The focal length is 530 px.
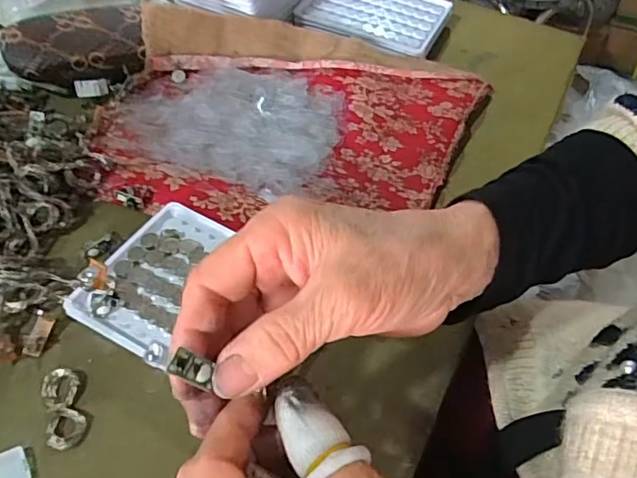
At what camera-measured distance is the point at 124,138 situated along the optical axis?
16.88 inches

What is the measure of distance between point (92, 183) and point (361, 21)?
0.28 meters

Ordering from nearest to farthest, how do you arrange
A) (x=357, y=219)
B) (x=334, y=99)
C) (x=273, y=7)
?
(x=357, y=219) < (x=334, y=99) < (x=273, y=7)

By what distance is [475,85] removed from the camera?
17.41 inches

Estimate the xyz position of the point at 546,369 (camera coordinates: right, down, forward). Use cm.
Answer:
(16.8, 9.5, 36.7)

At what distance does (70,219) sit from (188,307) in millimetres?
220

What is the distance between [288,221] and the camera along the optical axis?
0.21 m

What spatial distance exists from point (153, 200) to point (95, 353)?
11.3 centimetres

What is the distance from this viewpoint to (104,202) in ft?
1.31

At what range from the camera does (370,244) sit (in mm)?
205

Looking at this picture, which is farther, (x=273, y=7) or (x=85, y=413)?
(x=273, y=7)

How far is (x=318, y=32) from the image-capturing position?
0.48m

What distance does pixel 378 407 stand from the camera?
303 millimetres

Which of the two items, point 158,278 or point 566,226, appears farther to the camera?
point 158,278

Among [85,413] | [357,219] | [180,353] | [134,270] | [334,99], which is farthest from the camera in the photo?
[334,99]

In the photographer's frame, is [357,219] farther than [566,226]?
No

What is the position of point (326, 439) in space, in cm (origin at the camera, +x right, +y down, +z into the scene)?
(0.4, 7.6, 20.3)

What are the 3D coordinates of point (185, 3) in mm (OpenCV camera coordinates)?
(-117, -216, 503)

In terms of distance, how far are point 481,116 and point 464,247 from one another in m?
0.26

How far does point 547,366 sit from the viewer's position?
368mm

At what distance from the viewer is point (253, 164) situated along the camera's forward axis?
0.40m

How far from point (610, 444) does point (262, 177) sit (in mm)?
281

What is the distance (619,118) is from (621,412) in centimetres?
18.7
